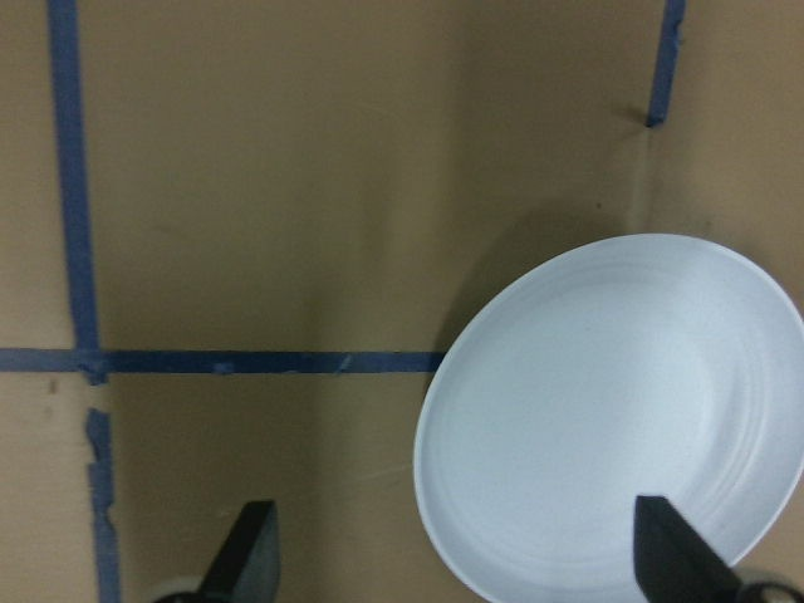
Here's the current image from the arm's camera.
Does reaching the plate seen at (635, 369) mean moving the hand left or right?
Right
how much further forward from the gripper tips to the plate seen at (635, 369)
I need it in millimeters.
About 133 millimeters
